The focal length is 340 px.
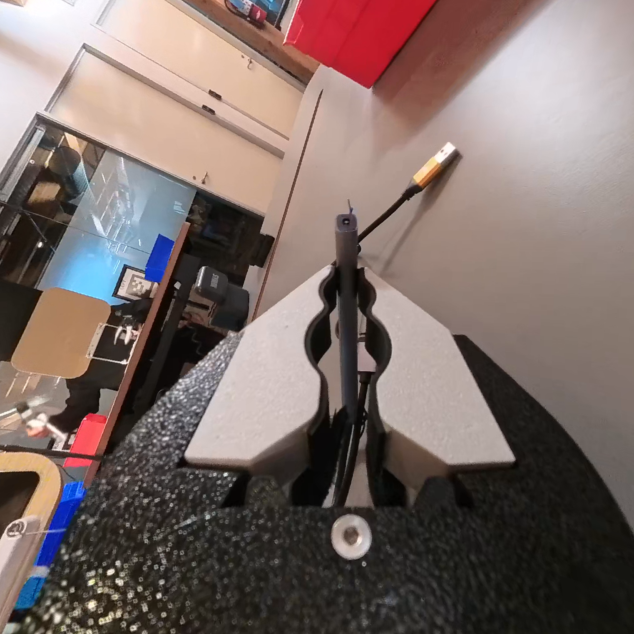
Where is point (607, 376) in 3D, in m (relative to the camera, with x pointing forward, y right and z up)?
(0.095, 0.090, -0.018)

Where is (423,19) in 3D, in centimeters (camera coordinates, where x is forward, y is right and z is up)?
(30.0, 10.5, 28.6)

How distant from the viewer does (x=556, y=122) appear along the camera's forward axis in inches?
5.37

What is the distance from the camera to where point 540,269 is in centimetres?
12.4

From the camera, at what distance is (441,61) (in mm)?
245

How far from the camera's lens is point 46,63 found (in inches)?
136.80

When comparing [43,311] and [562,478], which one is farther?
[43,311]

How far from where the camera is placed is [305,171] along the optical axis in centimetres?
52.8

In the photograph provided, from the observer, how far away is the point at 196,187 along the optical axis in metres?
3.961

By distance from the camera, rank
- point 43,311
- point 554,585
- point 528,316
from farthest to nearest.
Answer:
point 43,311 > point 528,316 > point 554,585

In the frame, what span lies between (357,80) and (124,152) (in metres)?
4.112

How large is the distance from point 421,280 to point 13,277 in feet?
13.676

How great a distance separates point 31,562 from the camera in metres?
0.335

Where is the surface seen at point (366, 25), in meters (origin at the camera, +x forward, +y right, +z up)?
(0.309, 0.050, 0.284)

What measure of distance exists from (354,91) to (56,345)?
1.552 metres

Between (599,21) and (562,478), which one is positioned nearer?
(562,478)

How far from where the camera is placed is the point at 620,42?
11.9 centimetres

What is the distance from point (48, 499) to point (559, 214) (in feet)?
1.586

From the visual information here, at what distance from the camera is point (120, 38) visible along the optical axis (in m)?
3.803

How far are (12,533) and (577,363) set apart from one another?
0.449m

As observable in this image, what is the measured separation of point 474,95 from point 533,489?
0.745 feet

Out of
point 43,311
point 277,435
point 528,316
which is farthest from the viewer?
point 43,311

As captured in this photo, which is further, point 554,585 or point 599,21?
point 599,21
